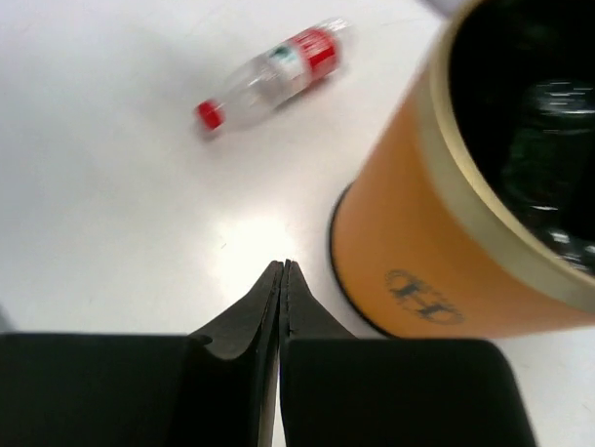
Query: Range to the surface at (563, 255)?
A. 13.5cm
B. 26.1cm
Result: B.
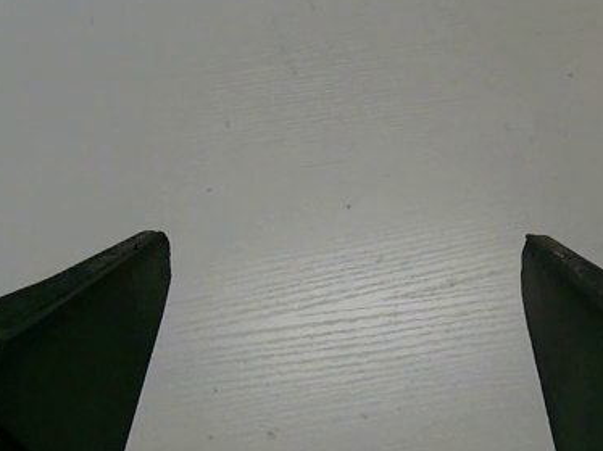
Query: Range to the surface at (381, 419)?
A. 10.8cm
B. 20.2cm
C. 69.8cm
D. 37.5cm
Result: D.
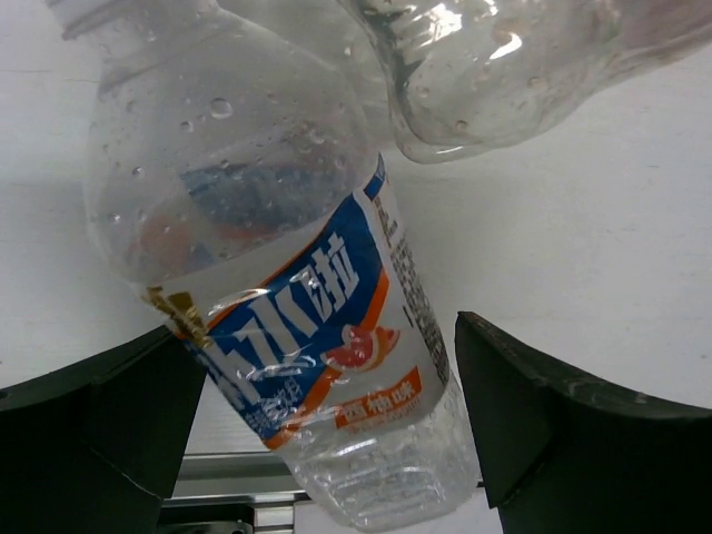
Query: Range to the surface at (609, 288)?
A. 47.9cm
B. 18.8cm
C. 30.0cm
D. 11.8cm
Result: B.
